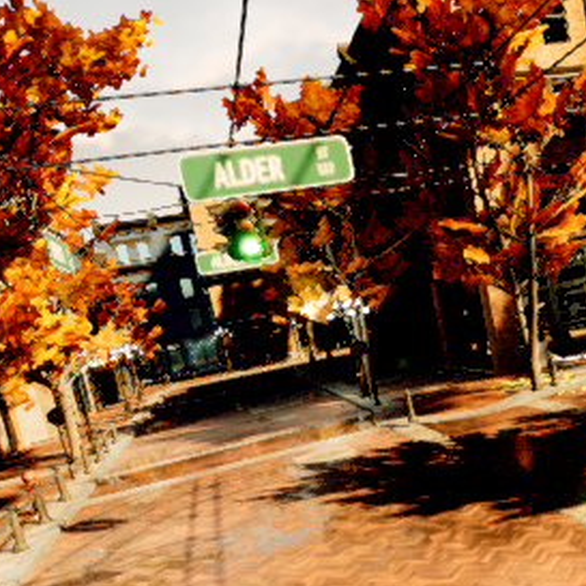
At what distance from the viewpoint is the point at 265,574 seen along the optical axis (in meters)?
9.05

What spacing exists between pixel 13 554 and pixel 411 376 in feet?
56.0

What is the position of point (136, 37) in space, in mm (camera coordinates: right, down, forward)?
(-2966, -5098, 16167)

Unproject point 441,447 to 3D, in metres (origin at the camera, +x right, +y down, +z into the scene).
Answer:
(3.12, 3.27, 13.90)

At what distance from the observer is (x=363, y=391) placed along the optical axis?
2360cm

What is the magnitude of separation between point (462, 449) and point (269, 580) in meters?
5.84

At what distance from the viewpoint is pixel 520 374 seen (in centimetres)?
2097

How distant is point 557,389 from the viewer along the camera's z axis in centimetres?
1696

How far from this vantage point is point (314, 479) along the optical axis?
1380cm

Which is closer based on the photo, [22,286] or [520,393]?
[22,286]

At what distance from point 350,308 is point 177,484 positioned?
945 centimetres

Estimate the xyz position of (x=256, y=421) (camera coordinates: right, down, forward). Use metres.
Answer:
(-1.15, 4.66, 24.77)

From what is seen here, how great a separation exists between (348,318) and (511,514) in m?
15.2

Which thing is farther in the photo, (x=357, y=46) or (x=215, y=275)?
(x=215, y=275)

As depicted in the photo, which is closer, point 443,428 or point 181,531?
point 181,531

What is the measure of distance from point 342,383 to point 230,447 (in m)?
10.7

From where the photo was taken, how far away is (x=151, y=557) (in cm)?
1123

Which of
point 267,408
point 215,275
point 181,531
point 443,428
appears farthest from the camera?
point 215,275

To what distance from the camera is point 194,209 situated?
59747mm

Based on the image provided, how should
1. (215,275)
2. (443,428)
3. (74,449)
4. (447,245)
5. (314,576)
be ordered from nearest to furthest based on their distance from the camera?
(314,576)
(443,428)
(447,245)
(74,449)
(215,275)

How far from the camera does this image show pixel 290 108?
75.1 ft

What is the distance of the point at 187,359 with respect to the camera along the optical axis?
230ft

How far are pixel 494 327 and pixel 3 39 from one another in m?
14.4
